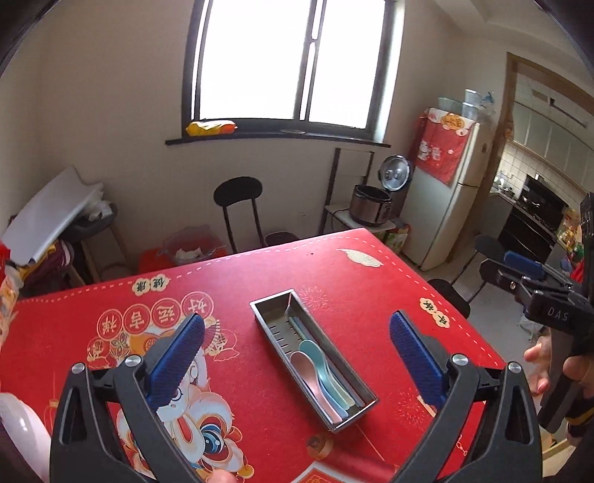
Where in the image can you see the red printed tablecloth?
(352, 282)

Quick check: how far is the surface at (437, 109) from the fridge at (446, 207), in m? Roughly is fine.
0.8

